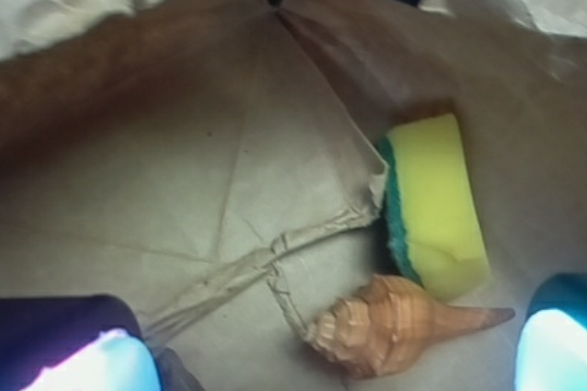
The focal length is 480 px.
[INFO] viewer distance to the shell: 5.5 in
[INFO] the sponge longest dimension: 2.5 in
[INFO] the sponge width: 1.2 in
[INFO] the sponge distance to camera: 6.2 in
